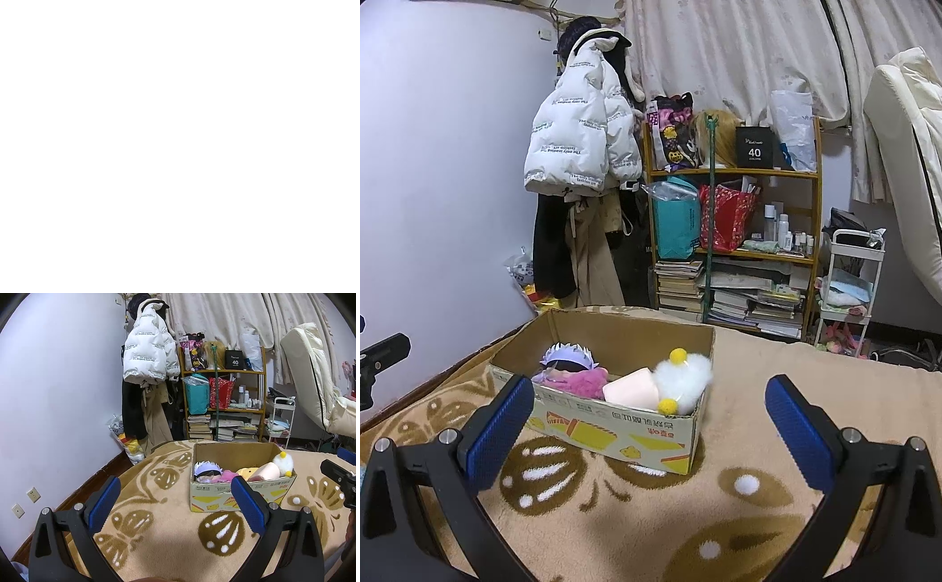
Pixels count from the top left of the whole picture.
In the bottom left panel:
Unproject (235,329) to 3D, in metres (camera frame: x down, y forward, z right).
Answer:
(-0.950, 0.827, 0.519)

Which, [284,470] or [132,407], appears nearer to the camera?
[284,470]

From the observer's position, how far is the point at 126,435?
1072 millimetres

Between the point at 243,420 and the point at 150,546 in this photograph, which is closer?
the point at 150,546

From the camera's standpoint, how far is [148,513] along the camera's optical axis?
312 millimetres

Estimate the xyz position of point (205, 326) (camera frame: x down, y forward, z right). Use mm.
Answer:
(-1037, 933, 273)

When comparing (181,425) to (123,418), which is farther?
(181,425)

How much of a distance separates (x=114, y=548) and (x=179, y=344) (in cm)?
126.6

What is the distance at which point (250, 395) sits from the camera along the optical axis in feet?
3.73

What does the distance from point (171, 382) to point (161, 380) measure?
404 mm

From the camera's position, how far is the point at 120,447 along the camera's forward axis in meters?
1.28

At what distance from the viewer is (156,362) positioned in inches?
29.48

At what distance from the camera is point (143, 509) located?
12.81 inches

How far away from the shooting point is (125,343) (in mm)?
695

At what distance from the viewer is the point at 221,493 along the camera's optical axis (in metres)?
0.24

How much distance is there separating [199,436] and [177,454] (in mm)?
701

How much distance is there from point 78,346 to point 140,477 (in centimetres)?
106.5

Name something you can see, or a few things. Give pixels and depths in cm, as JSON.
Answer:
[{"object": "yellow plush", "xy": [247, 472], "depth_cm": 33.4}, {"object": "wooden shelf", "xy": [237, 410], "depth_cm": 103.4}, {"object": "cardboard box", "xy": [216, 495], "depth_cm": 24.8}, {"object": "white cart", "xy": [280, 420], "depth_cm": 90.9}, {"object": "peach plush", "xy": [268, 471], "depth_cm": 23.9}, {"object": "white jacket", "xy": [146, 344], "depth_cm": 69.9}]
